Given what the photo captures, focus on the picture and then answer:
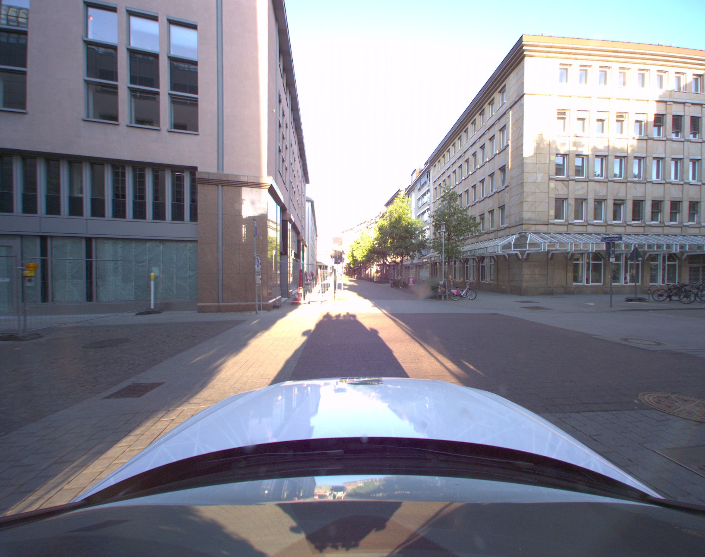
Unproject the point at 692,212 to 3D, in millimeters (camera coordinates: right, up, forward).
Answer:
(24830, 4683, 19541)

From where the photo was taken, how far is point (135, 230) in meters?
10.1

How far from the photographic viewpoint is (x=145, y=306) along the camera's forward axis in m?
9.88

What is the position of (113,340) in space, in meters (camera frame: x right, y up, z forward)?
(-5.86, -1.51, 6.34)

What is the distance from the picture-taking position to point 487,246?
1968 cm

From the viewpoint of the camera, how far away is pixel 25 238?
371 inches

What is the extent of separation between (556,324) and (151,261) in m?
14.8

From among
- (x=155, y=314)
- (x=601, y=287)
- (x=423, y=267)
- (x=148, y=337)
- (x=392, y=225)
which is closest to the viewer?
(x=148, y=337)

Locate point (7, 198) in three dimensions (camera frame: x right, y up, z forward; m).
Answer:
(-12.14, 2.70, 9.15)

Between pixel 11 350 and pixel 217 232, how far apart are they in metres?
6.17

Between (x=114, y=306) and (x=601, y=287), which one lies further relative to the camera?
(x=601, y=287)

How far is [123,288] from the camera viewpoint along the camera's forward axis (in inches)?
400

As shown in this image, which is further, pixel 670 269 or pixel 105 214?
pixel 670 269

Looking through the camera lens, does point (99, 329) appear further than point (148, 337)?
Yes

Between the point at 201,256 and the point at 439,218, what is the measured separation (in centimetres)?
1468

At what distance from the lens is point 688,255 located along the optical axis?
20660mm

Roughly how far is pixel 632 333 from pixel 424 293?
15655mm

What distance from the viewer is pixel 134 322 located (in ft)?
27.7

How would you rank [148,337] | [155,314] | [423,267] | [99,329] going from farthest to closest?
1. [423,267]
2. [155,314]
3. [99,329]
4. [148,337]

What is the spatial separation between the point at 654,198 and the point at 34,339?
32.3 meters

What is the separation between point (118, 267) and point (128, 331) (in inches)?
173

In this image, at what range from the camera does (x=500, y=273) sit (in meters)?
20.8

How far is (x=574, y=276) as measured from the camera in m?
19.9
